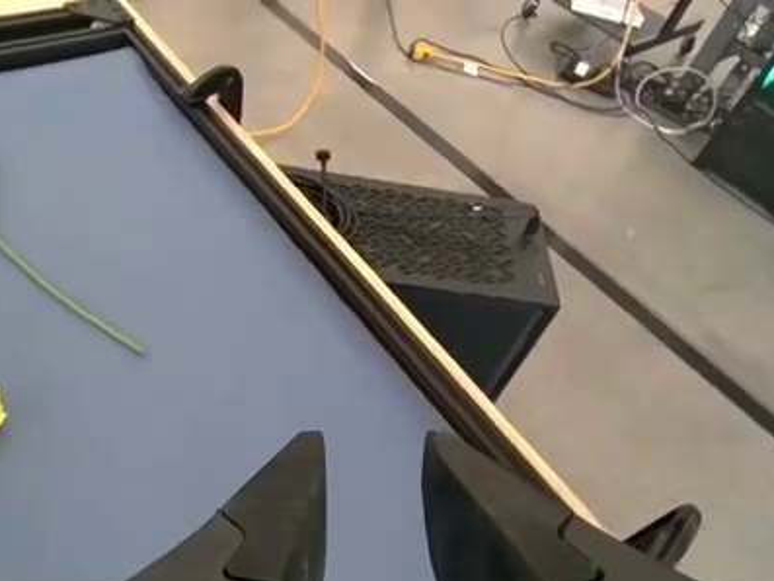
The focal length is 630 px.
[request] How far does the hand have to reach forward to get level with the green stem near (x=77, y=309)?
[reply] 15.3 in
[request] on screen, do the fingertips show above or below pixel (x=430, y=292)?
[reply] below
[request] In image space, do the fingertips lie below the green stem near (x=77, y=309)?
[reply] yes
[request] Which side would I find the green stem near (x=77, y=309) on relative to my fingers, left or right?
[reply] left
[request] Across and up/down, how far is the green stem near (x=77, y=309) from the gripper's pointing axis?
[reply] 8.0 in to the left, 3.4 in down
